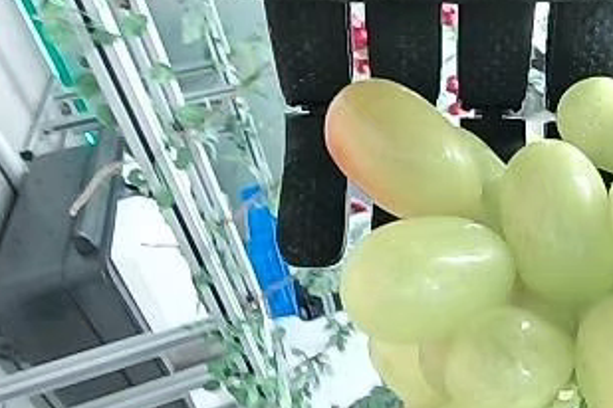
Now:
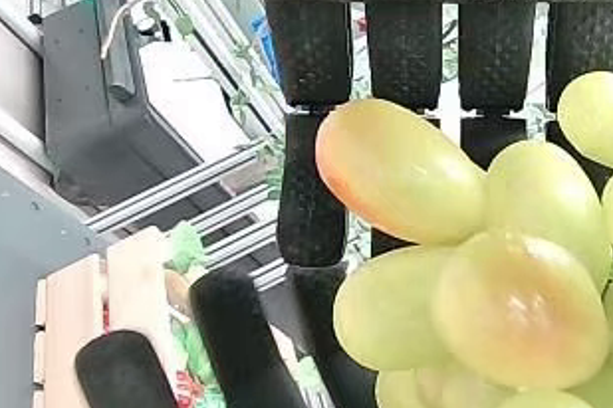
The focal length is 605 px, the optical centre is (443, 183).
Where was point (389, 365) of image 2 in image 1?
moved
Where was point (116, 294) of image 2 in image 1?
out of view
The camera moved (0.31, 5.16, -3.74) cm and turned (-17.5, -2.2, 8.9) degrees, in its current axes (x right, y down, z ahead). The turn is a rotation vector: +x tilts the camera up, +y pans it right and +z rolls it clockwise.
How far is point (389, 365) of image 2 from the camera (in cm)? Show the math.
Same point in image 1: it moved, so can't triangulate
Depth: about 9.7 cm
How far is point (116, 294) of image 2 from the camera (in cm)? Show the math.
Same point in image 1: out of view, so can't triangulate
Depth: about 61.1 cm
